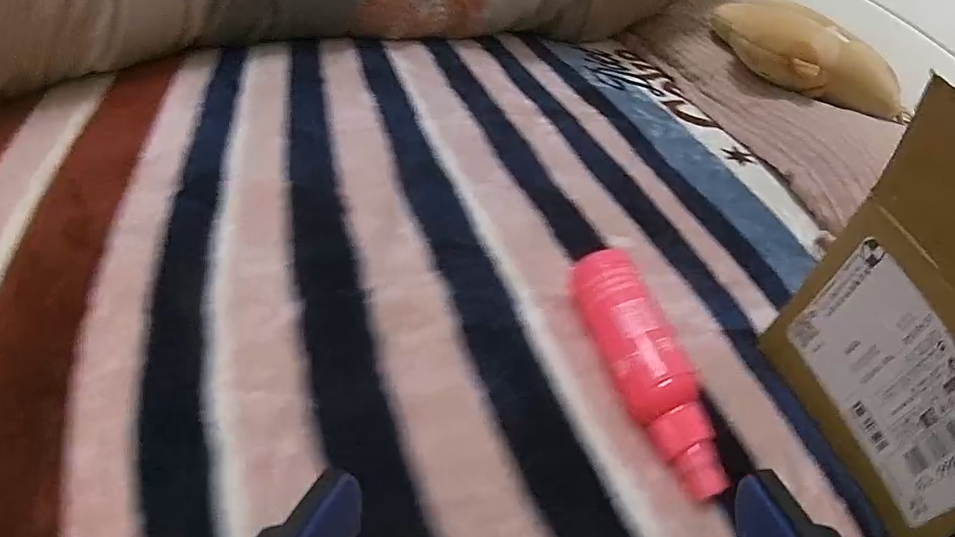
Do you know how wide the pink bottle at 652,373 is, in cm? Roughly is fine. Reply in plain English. Side to side, the width of the pink bottle at 652,373 is about 3 cm.
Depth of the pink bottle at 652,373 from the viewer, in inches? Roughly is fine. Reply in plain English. Measured from the camera, the pink bottle at 652,373 is 8 in away.
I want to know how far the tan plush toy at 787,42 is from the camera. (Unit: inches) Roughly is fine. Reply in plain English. From the lens, the tan plush toy at 787,42 is about 16 in away.
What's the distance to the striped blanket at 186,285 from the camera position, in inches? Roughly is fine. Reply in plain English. The range from the camera to the striped blanket at 186,285 is 7 in.
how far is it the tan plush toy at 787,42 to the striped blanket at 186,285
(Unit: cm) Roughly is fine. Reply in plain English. Straight-line distance, the tan plush toy at 787,42 to the striped blanket at 186,285: 55 cm.
